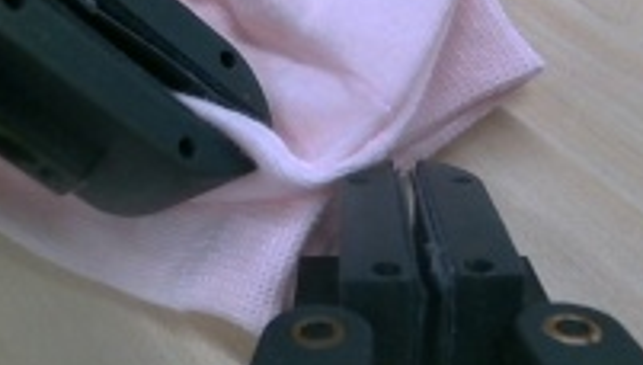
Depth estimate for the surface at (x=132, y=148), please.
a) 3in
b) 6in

a

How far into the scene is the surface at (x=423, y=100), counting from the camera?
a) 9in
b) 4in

b

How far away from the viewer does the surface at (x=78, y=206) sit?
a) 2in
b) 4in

b

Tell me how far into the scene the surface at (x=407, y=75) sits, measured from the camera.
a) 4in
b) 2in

a

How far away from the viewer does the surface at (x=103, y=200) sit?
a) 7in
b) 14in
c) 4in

c

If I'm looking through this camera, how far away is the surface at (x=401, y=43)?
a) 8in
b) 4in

b

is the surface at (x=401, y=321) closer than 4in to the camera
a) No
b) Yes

b

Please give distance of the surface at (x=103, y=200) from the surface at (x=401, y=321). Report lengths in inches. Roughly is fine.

2in

